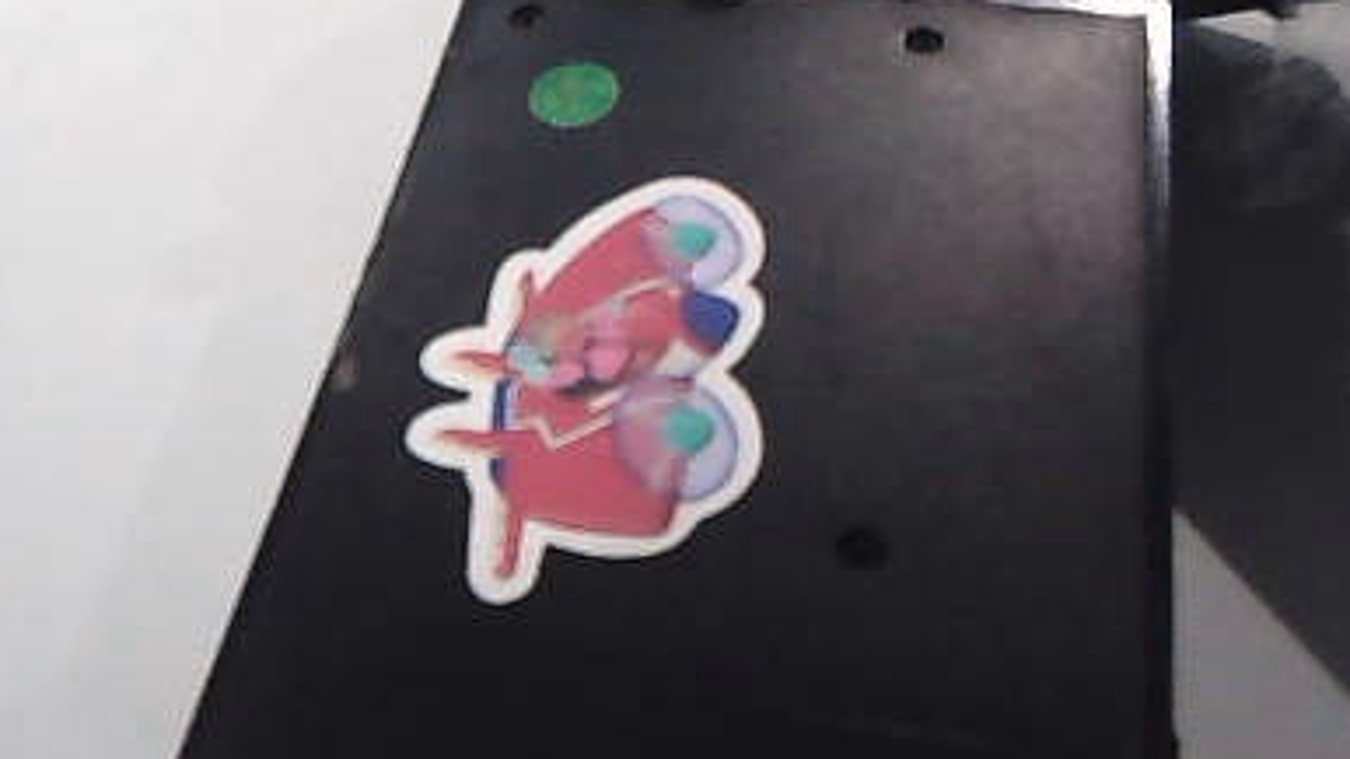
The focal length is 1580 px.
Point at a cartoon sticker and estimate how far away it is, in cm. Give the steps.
Pixel: (599, 431)
Edges: (440, 464), (762, 319)
Size in the image = √((762 - 440)² + (464 - 319)²) = 353 px
Real size ≈ 3.5 cm
Depth = focal length · real size / size in the image = 1580 · 3.5 / 353 = 15.7 cm
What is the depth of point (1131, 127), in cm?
16.7
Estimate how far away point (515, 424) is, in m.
0.151
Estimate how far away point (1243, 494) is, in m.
0.178
